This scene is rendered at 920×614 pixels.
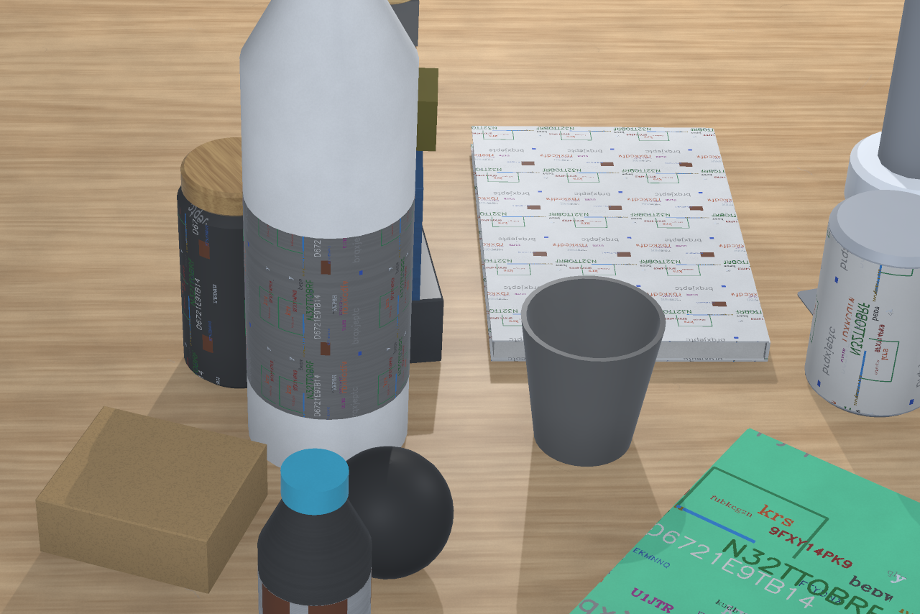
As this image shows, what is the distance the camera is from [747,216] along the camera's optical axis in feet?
4.613

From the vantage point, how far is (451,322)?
1.302 meters

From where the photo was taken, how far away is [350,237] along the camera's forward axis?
1095 millimetres

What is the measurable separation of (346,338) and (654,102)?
45.9 cm

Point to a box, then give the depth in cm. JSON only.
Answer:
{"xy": [153, 499], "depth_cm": 111.0}

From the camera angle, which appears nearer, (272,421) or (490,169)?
(272,421)

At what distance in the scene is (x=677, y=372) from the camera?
1.271 metres

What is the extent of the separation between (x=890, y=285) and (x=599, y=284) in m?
0.157

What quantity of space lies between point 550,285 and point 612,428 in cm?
8.5

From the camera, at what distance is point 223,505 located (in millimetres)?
1108

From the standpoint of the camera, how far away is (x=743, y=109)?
4.967 feet

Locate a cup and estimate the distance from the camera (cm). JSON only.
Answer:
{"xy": [583, 390], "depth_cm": 115.8}

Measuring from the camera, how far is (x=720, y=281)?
1.320 meters

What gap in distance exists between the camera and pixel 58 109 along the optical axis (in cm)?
148.0

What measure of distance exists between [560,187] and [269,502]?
33.6cm

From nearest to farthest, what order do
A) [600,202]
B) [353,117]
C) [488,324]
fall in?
1. [353,117]
2. [488,324]
3. [600,202]

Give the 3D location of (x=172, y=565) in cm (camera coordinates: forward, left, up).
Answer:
(110.3, 14.4, -12.9)

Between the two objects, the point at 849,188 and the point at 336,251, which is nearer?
the point at 336,251

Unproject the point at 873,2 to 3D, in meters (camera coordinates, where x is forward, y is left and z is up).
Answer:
(1.648, -0.309, 0.227)
